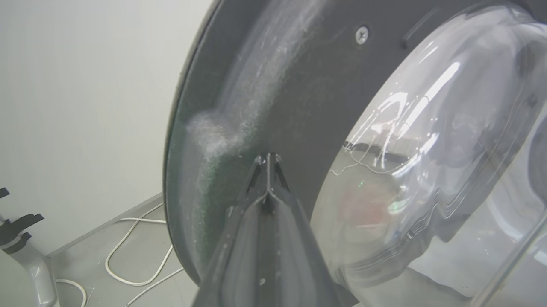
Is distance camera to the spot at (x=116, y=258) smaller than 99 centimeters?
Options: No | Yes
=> Yes
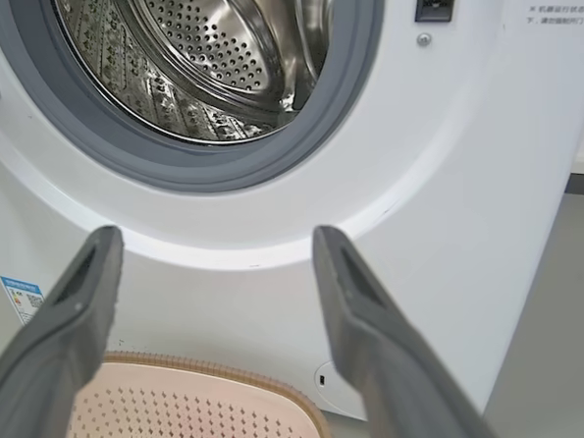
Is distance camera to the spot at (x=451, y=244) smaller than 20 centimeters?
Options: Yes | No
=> No
